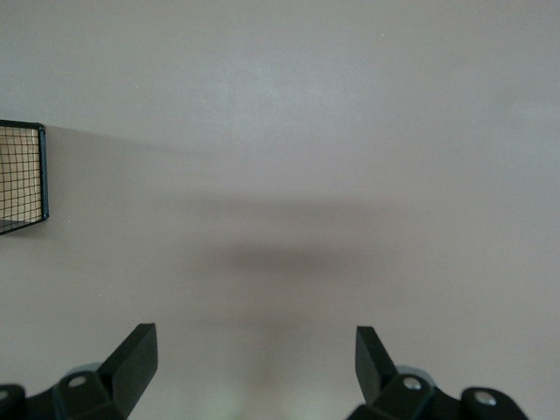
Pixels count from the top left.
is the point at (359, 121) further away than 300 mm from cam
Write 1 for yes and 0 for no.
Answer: 1
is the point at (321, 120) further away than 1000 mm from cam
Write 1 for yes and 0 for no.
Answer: 0
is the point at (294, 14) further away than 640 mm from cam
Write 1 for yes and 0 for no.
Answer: 0
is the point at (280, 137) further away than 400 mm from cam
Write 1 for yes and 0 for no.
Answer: 1
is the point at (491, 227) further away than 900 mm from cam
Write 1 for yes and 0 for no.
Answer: 0
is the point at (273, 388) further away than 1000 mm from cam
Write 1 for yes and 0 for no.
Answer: 0
